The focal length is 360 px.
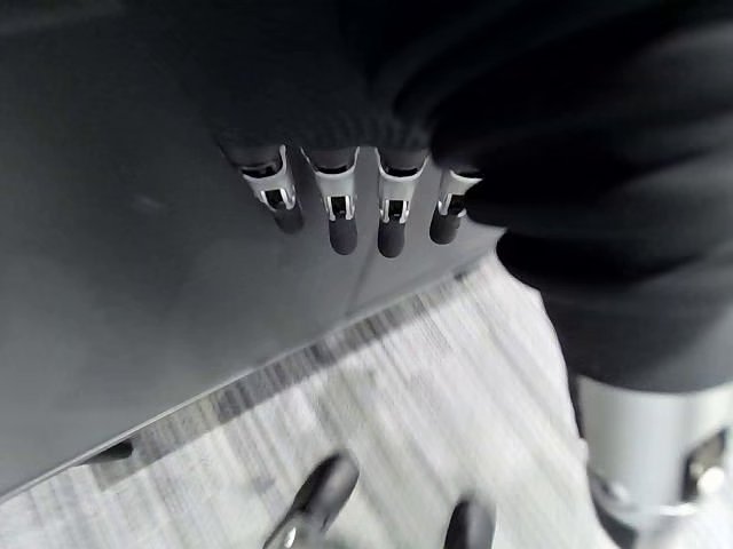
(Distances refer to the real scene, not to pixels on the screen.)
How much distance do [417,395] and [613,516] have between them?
47.2 cm

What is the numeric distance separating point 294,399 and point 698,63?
1.956 ft

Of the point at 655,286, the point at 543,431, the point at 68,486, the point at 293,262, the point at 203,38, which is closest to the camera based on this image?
the point at 203,38

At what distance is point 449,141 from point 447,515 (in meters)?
0.624

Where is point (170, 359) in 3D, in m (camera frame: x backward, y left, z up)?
(-0.220, 0.126, -0.039)

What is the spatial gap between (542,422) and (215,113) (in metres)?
0.713

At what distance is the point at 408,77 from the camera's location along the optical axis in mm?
68

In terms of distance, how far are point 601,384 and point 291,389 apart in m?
0.528

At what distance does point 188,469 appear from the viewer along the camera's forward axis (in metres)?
0.525

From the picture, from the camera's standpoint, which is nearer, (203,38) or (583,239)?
(203,38)

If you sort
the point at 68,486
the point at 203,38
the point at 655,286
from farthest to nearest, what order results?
1. the point at 68,486
2. the point at 655,286
3. the point at 203,38

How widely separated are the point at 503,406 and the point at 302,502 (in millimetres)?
370

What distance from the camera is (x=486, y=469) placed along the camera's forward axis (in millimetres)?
598

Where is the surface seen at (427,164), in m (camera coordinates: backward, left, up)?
(-0.184, -0.027, 0.068)

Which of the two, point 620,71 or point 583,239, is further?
point 583,239

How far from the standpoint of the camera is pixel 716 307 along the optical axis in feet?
0.301

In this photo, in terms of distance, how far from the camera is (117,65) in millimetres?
93

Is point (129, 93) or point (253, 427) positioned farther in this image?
point (253, 427)

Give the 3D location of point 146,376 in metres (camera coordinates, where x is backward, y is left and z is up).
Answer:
(-0.224, 0.142, -0.050)

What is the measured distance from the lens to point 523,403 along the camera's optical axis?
65.2cm

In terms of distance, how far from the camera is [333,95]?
0.074 metres

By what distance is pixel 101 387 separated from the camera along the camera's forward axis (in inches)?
8.35

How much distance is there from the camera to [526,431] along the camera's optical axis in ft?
2.078
